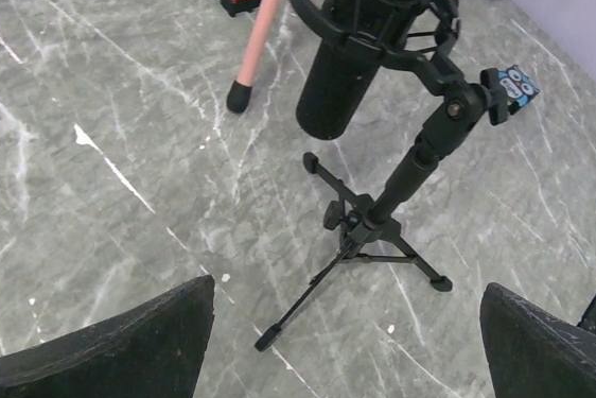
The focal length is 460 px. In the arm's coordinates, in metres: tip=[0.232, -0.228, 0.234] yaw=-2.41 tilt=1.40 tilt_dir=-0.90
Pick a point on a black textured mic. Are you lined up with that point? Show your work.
Black textured mic: pixel (342, 73)
Spot straight below the gripper: (252, 397)
Offset right in the picture ≈ 0.008 m
Offset up in the picture ≈ 0.157 m
Picture right, in the arm's axes = (cos(yaw), sin(yaw)) = (cos(-2.41), sin(-2.41)) = (-0.744, -0.668)
Picture up, in the arm's axes = (-sin(yaw), cos(yaw)) = (0.668, -0.744)
Move = offset right × picture right + offset up × picture up = 0.008 × (-0.744, -0.668) + 0.157 × (0.668, -0.744) = (0.099, -0.122) m
Goal = tip + move = (0.232, -0.228) + (0.099, -0.122) = (0.331, -0.350) m
Length of the move = √(0.099² + (-0.122)²) = 0.157 m
Lined up (within 0.02 m)? 0.157 ≥ 0.02, so no
